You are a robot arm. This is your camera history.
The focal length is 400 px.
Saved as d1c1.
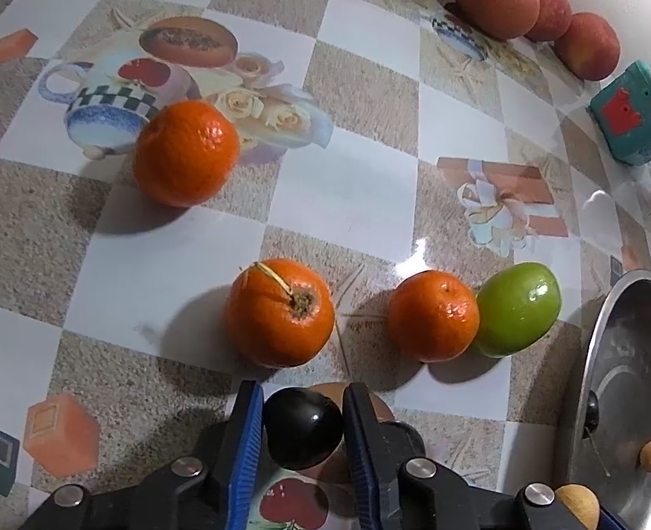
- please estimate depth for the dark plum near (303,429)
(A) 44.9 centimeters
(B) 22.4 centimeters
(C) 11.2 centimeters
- (C) 11.2 centimeters
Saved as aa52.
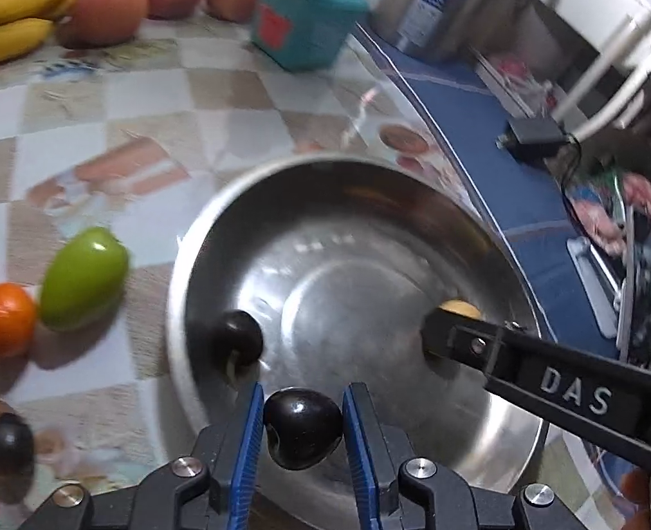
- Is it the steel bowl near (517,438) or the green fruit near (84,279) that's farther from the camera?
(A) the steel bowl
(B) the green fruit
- (A) the steel bowl
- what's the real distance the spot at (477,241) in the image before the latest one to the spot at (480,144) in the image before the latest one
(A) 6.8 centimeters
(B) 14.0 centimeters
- (A) 6.8 centimeters
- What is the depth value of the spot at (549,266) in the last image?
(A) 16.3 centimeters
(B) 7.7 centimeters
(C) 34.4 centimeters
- (C) 34.4 centimeters
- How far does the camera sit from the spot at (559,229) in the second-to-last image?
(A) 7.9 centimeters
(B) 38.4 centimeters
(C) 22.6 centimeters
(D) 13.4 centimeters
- (C) 22.6 centimeters
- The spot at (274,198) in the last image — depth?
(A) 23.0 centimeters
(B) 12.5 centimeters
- (A) 23.0 centimeters
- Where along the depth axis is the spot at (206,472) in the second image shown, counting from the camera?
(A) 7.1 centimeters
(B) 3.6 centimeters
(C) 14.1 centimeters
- (A) 7.1 centimeters
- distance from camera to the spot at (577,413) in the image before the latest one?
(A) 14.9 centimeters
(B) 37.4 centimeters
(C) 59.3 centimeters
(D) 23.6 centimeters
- (A) 14.9 centimeters
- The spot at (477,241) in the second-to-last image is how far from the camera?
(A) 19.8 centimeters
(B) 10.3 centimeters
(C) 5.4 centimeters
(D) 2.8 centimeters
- (A) 19.8 centimeters
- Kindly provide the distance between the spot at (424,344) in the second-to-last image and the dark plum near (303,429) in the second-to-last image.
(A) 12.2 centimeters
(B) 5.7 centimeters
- (B) 5.7 centimeters
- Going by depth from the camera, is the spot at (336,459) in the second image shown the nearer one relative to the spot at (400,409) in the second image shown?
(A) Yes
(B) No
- (A) Yes
